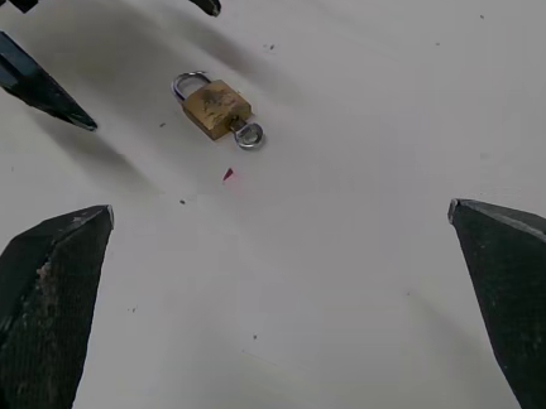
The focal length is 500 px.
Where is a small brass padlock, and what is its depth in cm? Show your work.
Location: (216, 107)
Edge pixels: (201, 129), (237, 93)
Size in pixels = √((237 - 201)² + (129 - 93)²) = 51 px
Physical size ≈ 2.4 cm
Depth = focal length × physical size / size in pixels = 500 × 2.4 / 51 = 23.5 cm
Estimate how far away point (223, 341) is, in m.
0.17
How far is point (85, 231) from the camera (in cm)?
8.7
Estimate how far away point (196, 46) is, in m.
0.27
